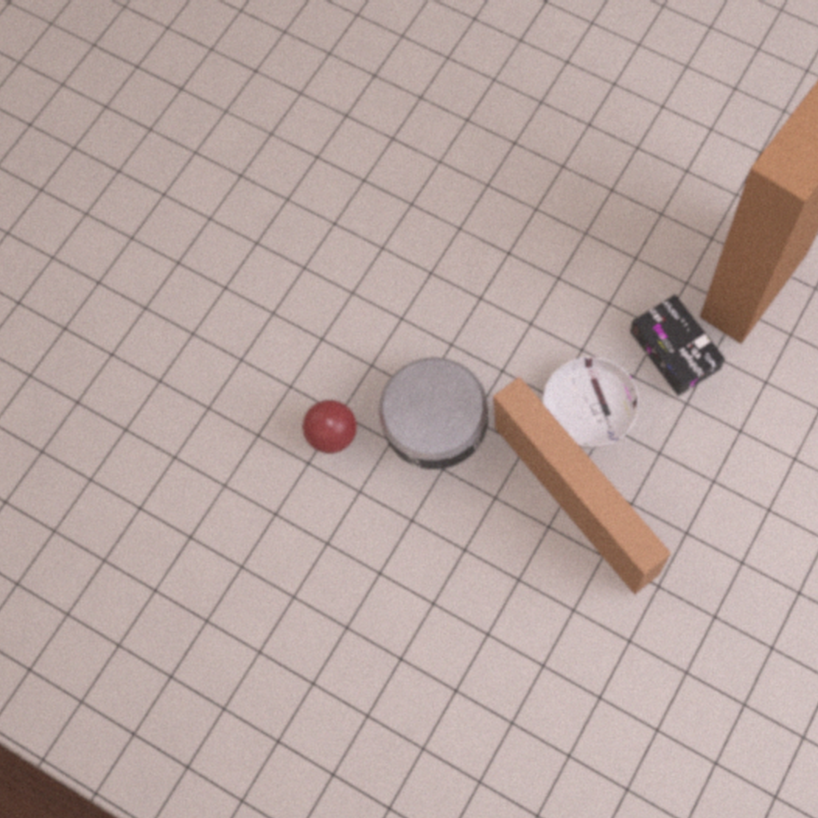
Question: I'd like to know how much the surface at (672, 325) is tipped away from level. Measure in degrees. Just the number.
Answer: 0

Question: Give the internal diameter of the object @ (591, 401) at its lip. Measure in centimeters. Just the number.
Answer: 7

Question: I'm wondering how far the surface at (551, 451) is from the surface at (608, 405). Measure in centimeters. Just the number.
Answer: 11

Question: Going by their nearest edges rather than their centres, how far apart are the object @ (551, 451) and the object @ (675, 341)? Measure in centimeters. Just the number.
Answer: 11

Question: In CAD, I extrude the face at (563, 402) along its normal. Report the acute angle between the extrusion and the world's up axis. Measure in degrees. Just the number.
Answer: 0

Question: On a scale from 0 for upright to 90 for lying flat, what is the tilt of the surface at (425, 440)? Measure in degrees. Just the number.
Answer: 90

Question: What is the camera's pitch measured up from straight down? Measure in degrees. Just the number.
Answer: 20

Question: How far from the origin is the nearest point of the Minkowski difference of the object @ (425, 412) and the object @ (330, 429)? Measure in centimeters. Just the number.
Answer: 2

